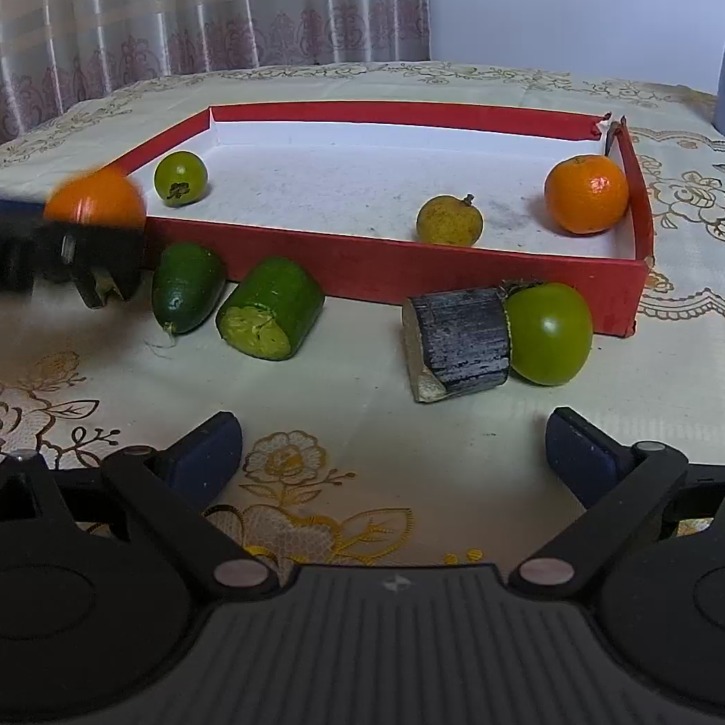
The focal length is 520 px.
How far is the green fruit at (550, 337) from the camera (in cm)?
18.0
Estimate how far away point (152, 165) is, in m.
0.346
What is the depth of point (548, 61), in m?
1.134
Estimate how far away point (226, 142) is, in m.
0.407
